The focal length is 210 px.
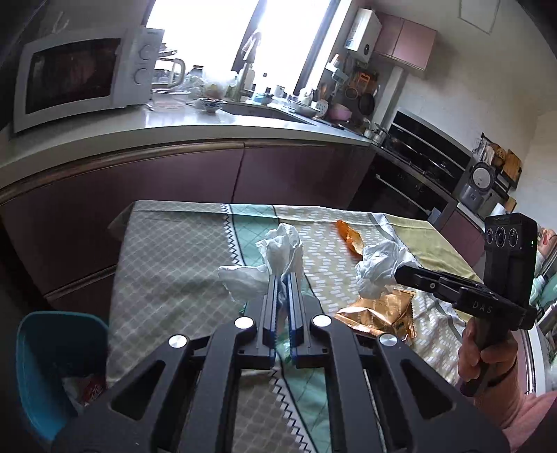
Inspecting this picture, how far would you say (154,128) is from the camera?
370 millimetres

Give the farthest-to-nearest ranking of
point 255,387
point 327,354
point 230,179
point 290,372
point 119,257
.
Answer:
point 230,179 > point 119,257 > point 290,372 > point 255,387 > point 327,354

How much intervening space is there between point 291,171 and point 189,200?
0.502 m

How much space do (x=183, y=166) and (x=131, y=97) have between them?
286mm

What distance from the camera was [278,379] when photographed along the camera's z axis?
0.173 metres

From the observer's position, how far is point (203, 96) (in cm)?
86.5

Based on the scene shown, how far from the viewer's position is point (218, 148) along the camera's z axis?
0.554 metres

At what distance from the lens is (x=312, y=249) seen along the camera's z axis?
0.359 metres

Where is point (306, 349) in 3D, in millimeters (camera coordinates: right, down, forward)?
(10, 45, 69)

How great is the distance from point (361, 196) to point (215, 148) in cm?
156.0

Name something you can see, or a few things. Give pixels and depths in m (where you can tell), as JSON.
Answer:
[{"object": "crumpled white tissue", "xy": [278, 251], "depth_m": 0.135}, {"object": "patterned tablecloth", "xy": [174, 265], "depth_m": 0.240}, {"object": "orange peel", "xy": [350, 235], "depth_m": 0.417}, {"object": "shiny gold wrapper", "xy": [379, 313], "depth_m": 0.243}, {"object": "blue bin", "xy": [52, 355]}, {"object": "microwave", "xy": [80, 76]}]

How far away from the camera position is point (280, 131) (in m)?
0.709

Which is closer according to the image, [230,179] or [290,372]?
[290,372]

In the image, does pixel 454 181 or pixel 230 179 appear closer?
pixel 230 179

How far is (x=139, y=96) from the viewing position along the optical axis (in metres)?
0.434

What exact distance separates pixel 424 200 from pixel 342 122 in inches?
39.89

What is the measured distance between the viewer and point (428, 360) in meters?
0.224

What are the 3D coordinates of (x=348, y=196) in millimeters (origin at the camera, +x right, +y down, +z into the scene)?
(608, -259, 1849)
